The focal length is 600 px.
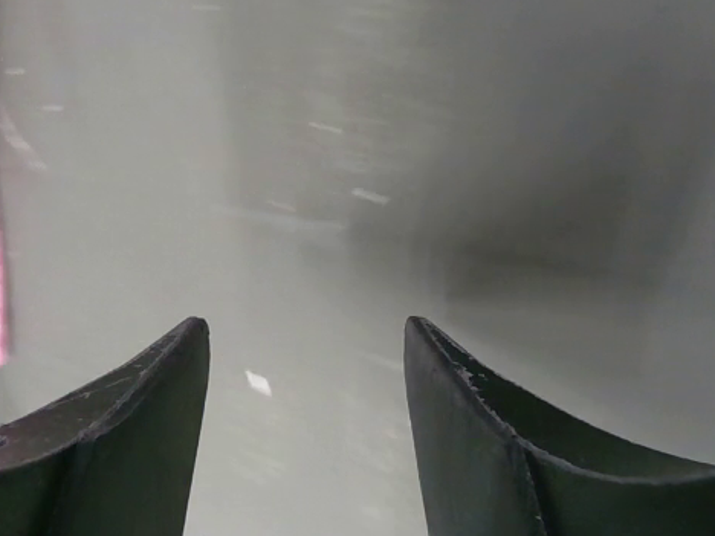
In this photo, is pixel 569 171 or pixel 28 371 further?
pixel 28 371

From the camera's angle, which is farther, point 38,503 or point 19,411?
point 19,411

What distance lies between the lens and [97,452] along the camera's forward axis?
0.233ft

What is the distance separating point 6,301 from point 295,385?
18.3cm

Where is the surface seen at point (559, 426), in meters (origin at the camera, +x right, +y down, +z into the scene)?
(0.028, 0.022, 0.085)

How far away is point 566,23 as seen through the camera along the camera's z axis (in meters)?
0.112

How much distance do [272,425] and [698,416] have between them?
5.25 inches

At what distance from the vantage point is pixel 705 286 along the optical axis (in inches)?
4.75

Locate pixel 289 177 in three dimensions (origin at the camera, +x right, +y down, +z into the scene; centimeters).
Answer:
(-1.9, -2.5, 16.2)

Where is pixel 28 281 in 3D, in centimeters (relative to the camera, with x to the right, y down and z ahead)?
(-15.3, 0.7, 26.9)

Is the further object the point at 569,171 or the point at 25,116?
the point at 25,116

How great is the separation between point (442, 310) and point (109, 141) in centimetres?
12.5

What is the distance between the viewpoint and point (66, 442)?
73 mm

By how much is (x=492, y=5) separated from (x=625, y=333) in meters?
0.074

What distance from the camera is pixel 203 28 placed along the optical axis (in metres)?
0.153

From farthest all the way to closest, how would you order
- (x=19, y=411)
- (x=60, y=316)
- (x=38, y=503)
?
(x=19, y=411)
(x=60, y=316)
(x=38, y=503)

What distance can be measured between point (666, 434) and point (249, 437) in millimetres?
142

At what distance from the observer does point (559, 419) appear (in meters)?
0.089

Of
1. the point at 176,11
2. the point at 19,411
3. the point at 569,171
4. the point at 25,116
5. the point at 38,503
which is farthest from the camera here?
the point at 19,411

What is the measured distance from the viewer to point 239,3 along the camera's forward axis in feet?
0.475

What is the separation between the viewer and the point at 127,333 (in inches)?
9.47

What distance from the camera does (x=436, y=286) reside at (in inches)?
6.01

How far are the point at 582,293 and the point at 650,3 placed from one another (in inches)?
2.33
